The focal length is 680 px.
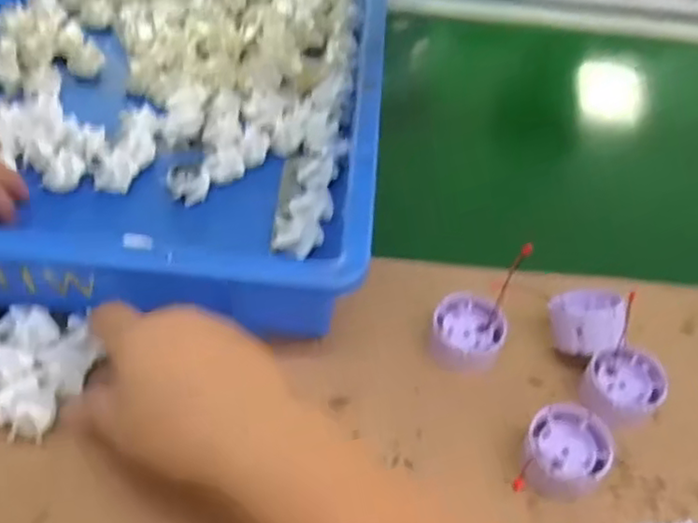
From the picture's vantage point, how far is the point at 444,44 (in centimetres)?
118.0

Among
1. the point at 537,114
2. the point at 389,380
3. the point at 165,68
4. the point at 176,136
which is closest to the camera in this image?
the point at 389,380

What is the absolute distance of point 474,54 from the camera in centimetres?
117.8

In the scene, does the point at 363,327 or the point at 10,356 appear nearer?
the point at 10,356

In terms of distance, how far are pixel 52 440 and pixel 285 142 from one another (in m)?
0.280

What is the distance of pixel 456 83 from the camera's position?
1.210 meters

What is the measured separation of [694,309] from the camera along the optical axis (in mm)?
484

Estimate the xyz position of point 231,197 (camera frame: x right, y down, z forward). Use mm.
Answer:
(-89, -48, 519)

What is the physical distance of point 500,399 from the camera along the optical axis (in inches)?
16.69

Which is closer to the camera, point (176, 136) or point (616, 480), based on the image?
point (616, 480)

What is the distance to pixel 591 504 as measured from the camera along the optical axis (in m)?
0.383

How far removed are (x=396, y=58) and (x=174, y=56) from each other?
1.361 ft

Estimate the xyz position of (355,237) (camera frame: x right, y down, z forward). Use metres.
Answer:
(0.004, -0.014, 0.392)

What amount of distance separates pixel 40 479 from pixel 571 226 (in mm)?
1074

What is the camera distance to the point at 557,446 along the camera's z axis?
38.6 centimetres

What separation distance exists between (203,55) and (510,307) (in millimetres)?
363

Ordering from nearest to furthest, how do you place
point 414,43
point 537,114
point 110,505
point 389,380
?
point 110,505
point 389,380
point 414,43
point 537,114

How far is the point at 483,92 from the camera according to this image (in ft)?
3.944

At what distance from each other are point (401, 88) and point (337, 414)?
0.665m

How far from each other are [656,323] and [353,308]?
0.216 metres

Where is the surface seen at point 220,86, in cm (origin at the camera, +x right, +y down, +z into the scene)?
(-10.9, -14.8, 58.2)

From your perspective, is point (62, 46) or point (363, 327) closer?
point (363, 327)

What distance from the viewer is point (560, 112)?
3.873 ft
